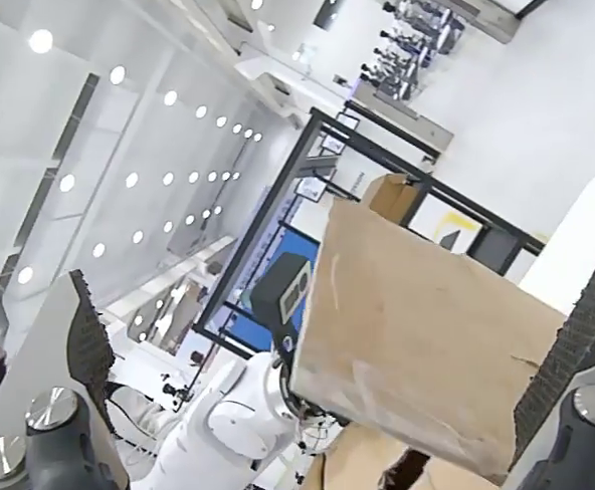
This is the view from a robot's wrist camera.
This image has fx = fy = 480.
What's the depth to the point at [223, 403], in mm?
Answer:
Around 503 mm
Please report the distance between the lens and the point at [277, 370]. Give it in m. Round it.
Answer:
Around 0.46 m
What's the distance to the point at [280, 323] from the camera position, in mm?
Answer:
Around 416 mm
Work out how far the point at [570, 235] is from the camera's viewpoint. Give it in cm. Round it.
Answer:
Around 55 cm
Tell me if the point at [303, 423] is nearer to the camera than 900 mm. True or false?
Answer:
True
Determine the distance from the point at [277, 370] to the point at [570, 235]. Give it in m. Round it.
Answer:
Around 0.37 m
